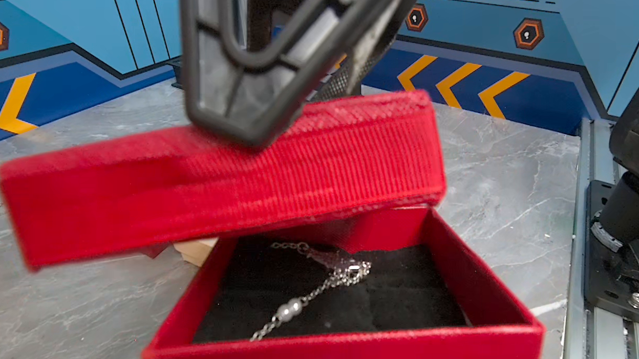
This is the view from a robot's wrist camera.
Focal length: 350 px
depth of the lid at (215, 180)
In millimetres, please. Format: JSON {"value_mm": 68}
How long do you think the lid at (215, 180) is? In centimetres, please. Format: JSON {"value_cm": 8.4}
